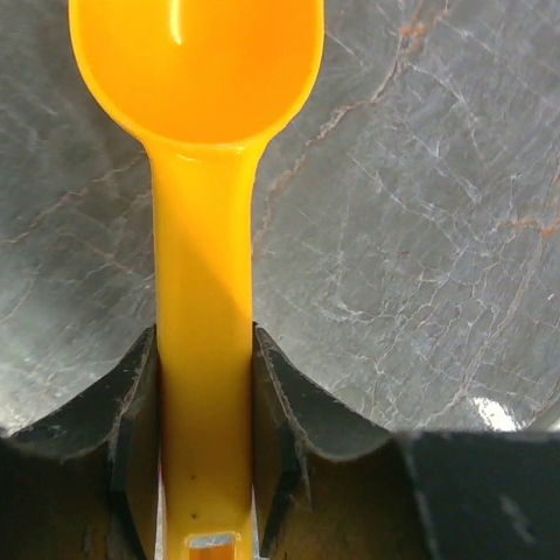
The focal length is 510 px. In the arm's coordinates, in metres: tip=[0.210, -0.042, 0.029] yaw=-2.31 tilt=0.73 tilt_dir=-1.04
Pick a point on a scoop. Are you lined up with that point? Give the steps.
Scoop: pixel (200, 67)
Where the gripper would land if lowered vertically: (190, 317)
Offset right in the image: about -0.006 m
Offset up in the image: about 0.072 m
Image right, in the arm's axes = (cos(yaw), sin(yaw)) = (cos(-2.31), sin(-2.31)) = (-0.674, -0.739)
Image up, in the arm's axes = (-sin(yaw), cos(yaw)) = (0.739, -0.674)
Move = offset right * image right + offset up * image up = -0.006 * (-0.674, -0.739) + 0.072 * (0.739, -0.674) = (0.057, -0.044) m
Target = tip + move = (0.210, -0.042) + (0.057, -0.044) = (0.267, -0.086) m
Length of the move = sqrt(0.057^2 + (-0.044)^2) = 0.072 m
Lined up (within 0.02 m)? 0.072 >= 0.02, so no
